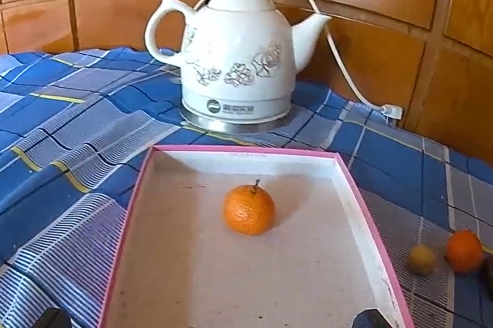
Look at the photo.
Suppose the picture is mirrored left-to-right. Is the yellow fruit @ [421, 261] then to the right or left of the white electric kettle?
Left
Would the yellow fruit @ [421, 261] have to move leftward in the picture to reach its centre?
Yes
Cutting a taut straight cable from the camera to each object, which object, the yellow fruit @ [421, 261] or the white electric kettle, gets the longer cable?
The white electric kettle
With equal real widths, which would appear narrower in the image: the yellow fruit @ [421, 261] or the white electric kettle?
The white electric kettle
